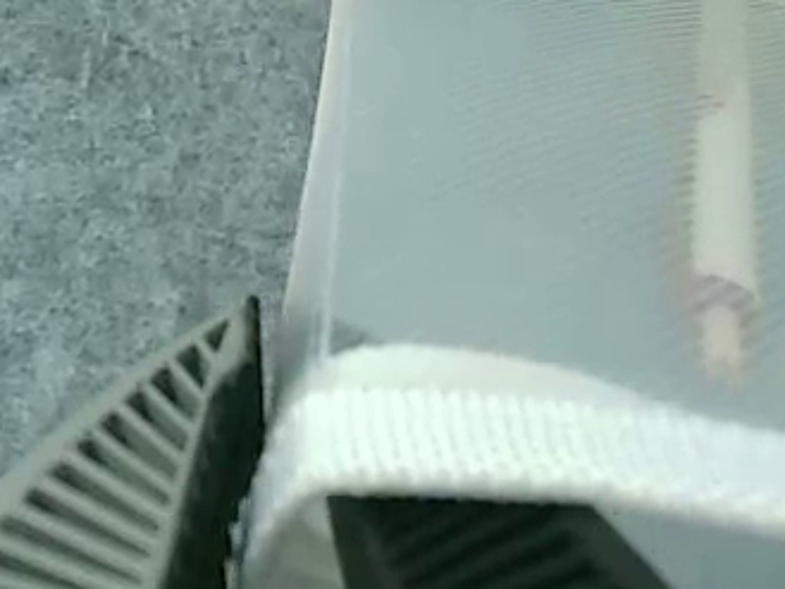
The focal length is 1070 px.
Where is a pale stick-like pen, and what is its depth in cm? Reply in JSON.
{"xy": [721, 199], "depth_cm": 23.1}
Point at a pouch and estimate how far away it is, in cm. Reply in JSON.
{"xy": [576, 139], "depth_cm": 23.8}
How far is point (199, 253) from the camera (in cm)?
26.3
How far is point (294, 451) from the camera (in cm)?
10.2
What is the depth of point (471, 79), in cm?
24.8
